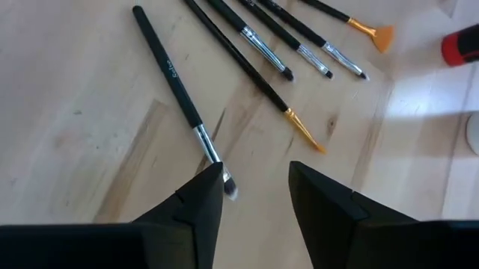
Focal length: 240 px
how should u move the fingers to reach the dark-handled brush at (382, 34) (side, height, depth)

Right by 11.7 cm / up by 6.2 cm / forward by 13.5 cm

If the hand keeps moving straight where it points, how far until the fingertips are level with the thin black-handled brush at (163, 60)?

Roughly 6.2 cm

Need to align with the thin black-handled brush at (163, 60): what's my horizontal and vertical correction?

Left by 5.7 cm / up by 4.4 cm

